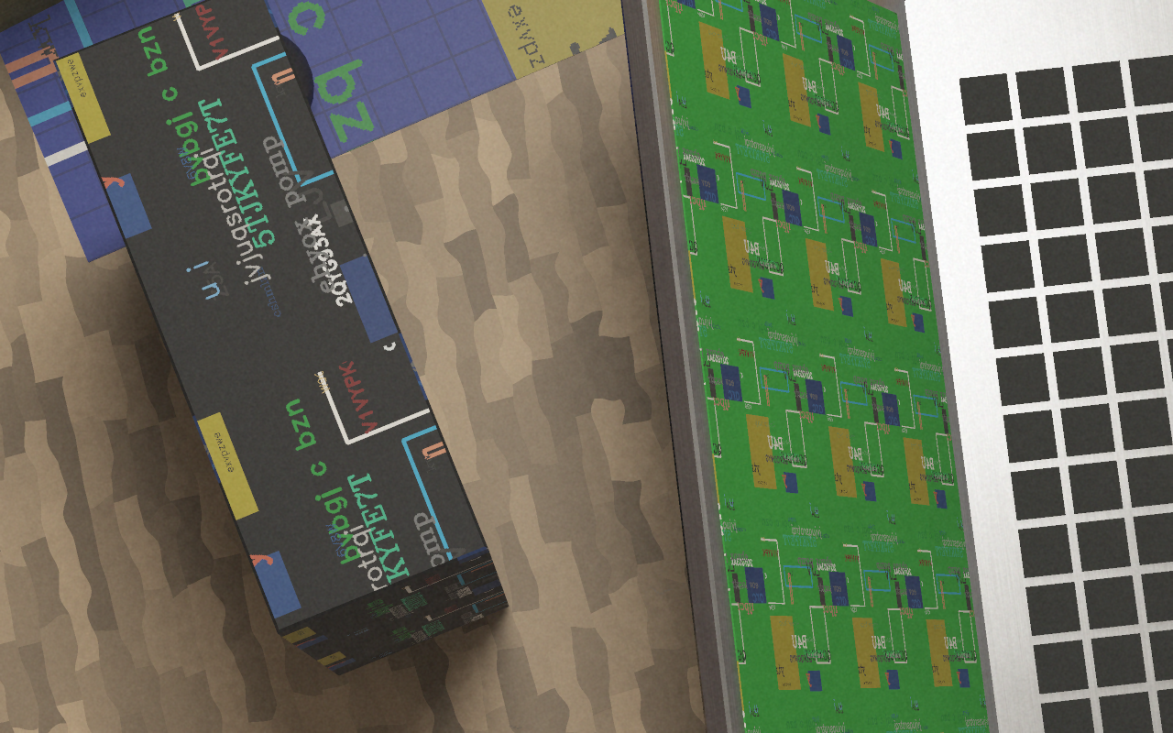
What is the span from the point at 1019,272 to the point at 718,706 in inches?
9.98

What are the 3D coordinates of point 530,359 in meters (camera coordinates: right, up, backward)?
(-0.019, 0.002, -1.105)

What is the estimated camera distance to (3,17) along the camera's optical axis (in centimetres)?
110.8

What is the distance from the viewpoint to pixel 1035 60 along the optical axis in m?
1.107

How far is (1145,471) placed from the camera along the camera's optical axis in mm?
1085

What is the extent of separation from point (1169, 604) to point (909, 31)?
20.9cm

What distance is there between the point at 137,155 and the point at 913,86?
1.019 feet

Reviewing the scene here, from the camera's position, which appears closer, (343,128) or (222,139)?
(222,139)

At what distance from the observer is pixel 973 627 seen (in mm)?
1069

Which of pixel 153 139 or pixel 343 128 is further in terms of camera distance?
pixel 343 128

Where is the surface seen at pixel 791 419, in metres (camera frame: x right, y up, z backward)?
(0.060, -0.015, -0.969)

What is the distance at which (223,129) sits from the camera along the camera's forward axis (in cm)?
89.9

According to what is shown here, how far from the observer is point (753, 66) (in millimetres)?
988

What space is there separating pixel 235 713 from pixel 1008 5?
349mm

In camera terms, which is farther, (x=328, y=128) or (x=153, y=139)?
(x=328, y=128)

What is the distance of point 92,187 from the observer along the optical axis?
111.3 cm

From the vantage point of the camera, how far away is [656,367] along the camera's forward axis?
110.4cm
